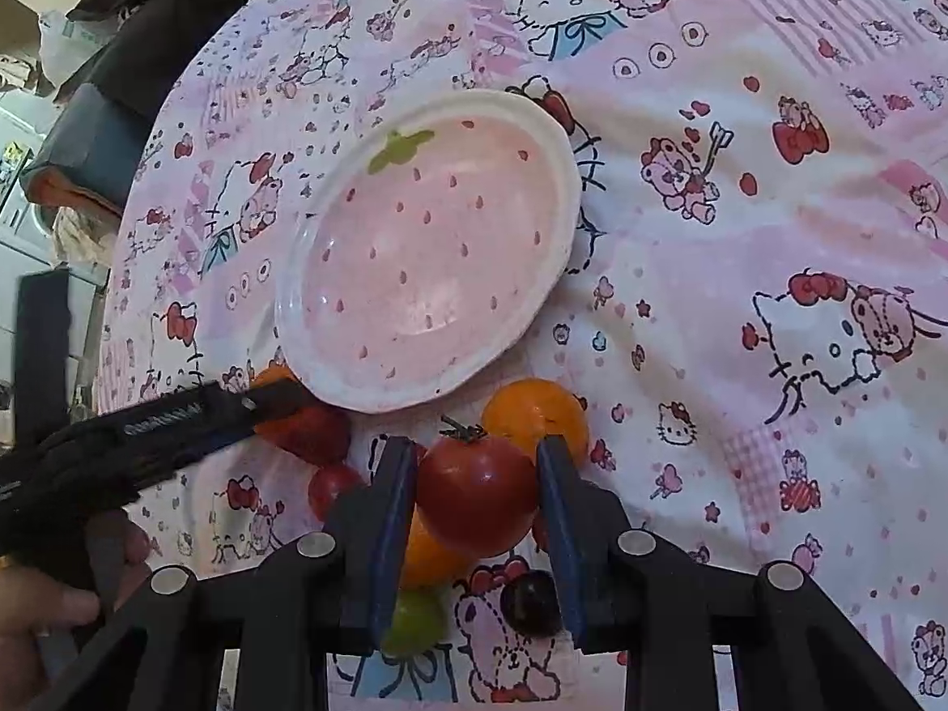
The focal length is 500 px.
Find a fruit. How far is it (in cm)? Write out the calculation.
Location: (525, 412)
Endpoints: (497, 392), (587, 448)
Size in pixels = √((587 − 497)² + (448 − 392)²) = 106 px
Real size ≈ 4.2 cm
Distance = focal length × real size ÷ size in pixels = 500 × 4.2 ÷ 106 = 19.8 cm
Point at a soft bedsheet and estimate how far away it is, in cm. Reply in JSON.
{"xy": [835, 65], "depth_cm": 16.3}
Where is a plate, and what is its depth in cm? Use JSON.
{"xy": [435, 240], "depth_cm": 28.8}
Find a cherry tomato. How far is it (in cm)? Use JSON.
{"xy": [327, 481], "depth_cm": 22.9}
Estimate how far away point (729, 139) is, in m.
0.195
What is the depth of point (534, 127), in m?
0.253
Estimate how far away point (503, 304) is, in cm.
24.5
